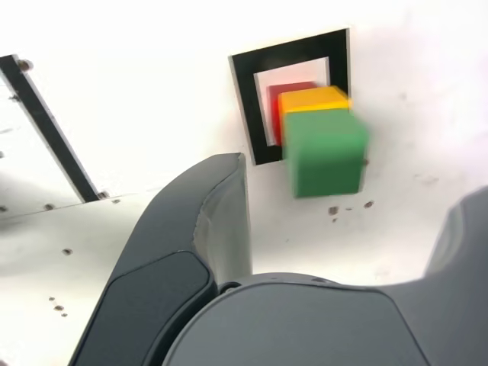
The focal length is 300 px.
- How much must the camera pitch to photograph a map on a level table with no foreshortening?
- about 32°
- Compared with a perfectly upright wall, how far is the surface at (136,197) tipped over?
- about 90°
